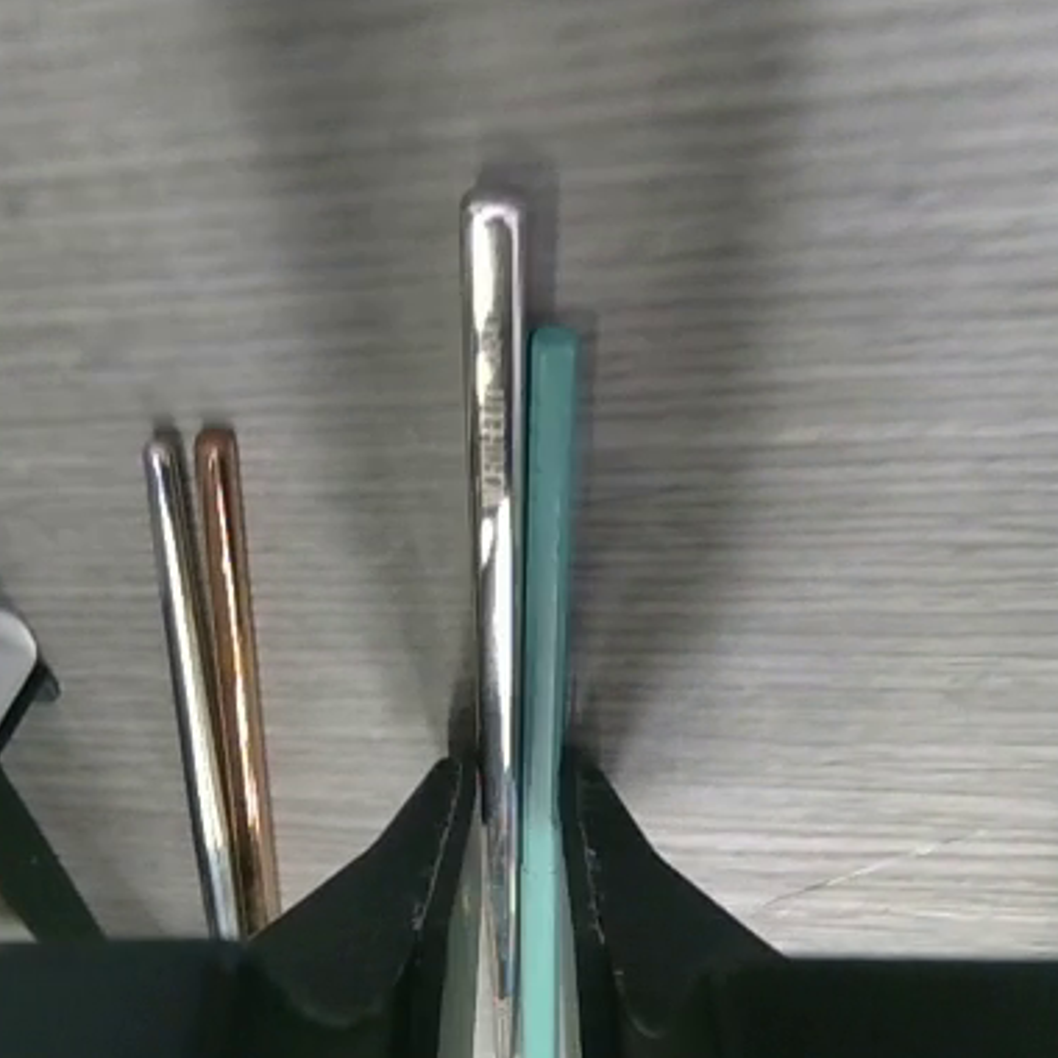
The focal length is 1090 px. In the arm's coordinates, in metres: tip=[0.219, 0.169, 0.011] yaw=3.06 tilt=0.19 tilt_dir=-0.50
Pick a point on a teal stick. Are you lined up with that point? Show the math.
Teal stick: at (552, 343)
Going straight down, the gripper lands at: (520, 781)
Error right in the picture ≈ 0.004 m
Error up in the picture ≈ 0.070 m
Picture right, in the arm's axes = (cos(yaw), sin(yaw)) = (cos(3.06), sin(3.06)) = (-0.997, 0.082)
Picture up, in the arm's axes = (-sin(yaw), cos(yaw)) = (-0.082, -0.997)
Move = error right · picture right + error up · picture up = 0.004 · (-0.997, 0.082) + 0.070 · (-0.082, -0.997) = (-0.010, -0.069) m
Target = tip + move = (0.219, 0.169) + (-0.010, -0.069) = (0.209, 0.100) m
Length of the move = √((-0.010)² + (-0.069)²) = 0.070 m
Lined up (within 0.02 m)? 0.070 ≥ 0.02, so no
